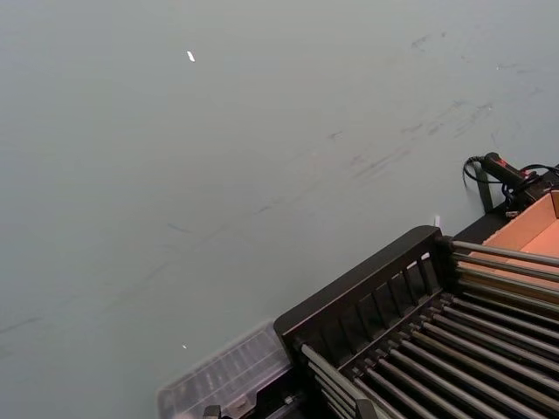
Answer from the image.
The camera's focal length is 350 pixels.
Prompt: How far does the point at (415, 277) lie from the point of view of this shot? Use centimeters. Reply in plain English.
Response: The z-distance from the camera to the point at (415, 277) is 41.8 centimeters.

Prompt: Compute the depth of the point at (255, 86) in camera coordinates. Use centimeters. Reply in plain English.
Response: The point at (255, 86) is at a depth of 39.1 centimeters.

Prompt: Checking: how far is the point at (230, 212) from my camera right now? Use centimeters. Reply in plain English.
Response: Measured from the camera, the point at (230, 212) is 42.1 centimeters away.

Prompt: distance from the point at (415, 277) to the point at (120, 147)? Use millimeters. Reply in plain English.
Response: The straight-line distance between the point at (415, 277) and the point at (120, 147) is 367 millimeters.

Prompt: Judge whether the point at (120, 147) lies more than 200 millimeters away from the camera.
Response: yes

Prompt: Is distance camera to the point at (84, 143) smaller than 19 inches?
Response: yes

